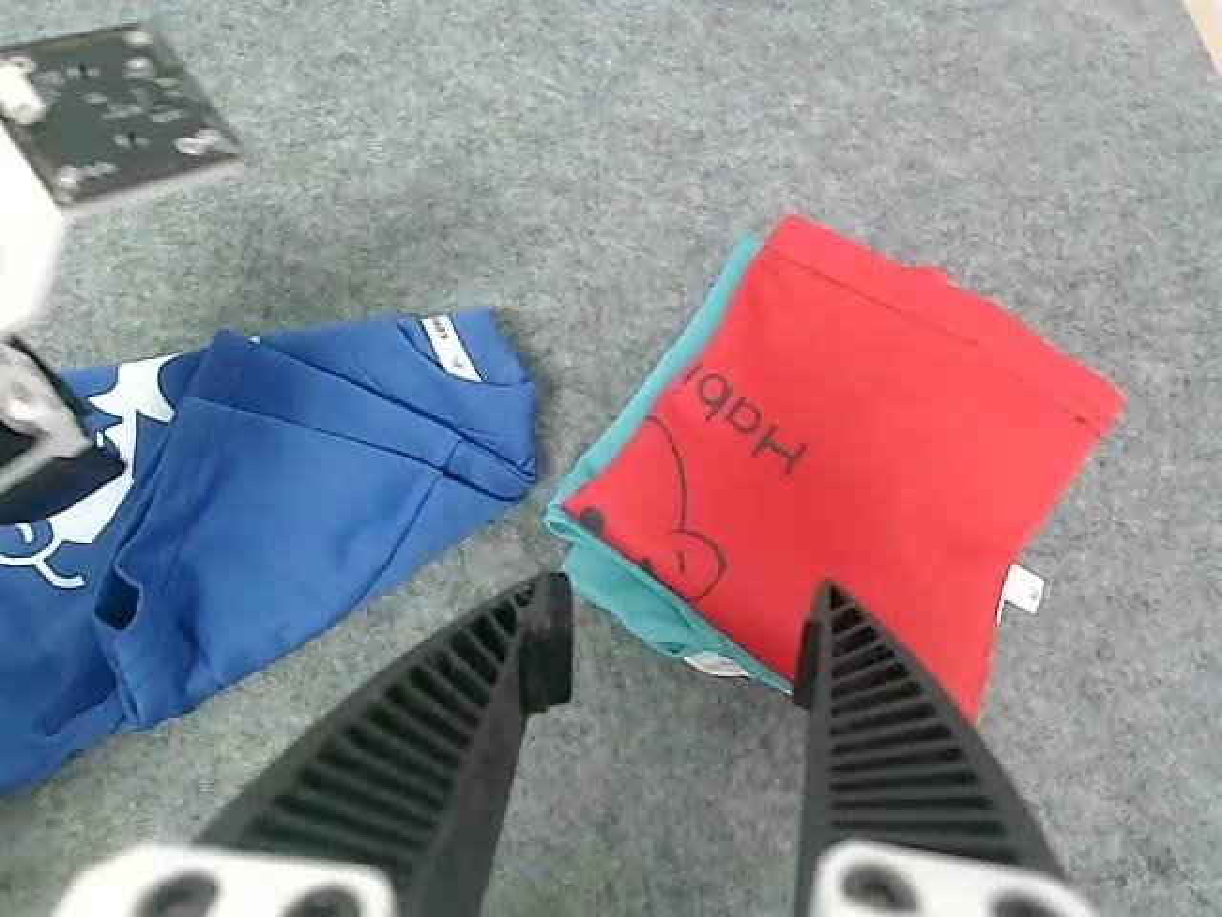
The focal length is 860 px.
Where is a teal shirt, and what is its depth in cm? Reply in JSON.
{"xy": [608, 581], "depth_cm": 30.3}
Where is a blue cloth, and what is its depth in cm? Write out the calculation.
Position in the image: (312, 463)
Edge pixels: (161, 357), (294, 647)
Span in pixels = √((294 - 161)² + (647 - 357)²) = 319 px
Actual span ≈ 12.3 cm
Distance from the camera = focal length × actual span / span in pixels = 860 × 12.3 / 319 = 33.2 cm
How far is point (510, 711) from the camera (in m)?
0.112
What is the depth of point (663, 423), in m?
0.319
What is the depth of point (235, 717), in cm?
30.5
